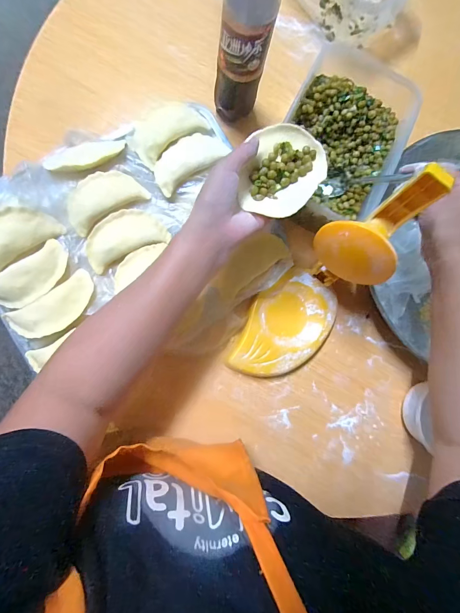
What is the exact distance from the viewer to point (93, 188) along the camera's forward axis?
1.291 feet

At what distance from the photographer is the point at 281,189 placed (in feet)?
1.13

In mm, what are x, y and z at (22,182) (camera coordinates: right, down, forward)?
(-265, -158, 392)

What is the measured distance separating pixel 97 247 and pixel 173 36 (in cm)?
36.2

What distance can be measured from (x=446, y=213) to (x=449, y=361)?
16.7 centimetres

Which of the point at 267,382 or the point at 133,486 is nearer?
the point at 133,486

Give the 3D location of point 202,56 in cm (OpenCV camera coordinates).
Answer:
(-4.4, -39.4, 48.4)

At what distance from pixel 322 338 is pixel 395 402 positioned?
0.15 metres

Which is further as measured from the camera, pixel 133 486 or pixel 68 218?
pixel 68 218

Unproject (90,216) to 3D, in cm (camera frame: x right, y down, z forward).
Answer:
(-17.8, -11.5, 39.3)

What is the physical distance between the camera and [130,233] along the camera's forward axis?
1.286 ft

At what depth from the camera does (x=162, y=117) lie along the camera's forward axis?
406 millimetres

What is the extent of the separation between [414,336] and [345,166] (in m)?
0.28

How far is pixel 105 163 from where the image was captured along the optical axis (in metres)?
0.41

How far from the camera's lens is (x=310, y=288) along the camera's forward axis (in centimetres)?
45.3

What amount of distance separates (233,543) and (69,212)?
40.1 cm

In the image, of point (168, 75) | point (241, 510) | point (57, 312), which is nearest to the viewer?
point (241, 510)

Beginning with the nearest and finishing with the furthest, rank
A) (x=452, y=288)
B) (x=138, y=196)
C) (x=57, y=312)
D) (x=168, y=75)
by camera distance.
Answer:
(x=452, y=288) → (x=57, y=312) → (x=138, y=196) → (x=168, y=75)

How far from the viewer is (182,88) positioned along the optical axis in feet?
1.56

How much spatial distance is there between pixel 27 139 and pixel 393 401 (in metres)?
0.65

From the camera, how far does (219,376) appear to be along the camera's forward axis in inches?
17.26

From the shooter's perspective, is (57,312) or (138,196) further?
(138,196)

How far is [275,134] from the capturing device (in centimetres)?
34.4
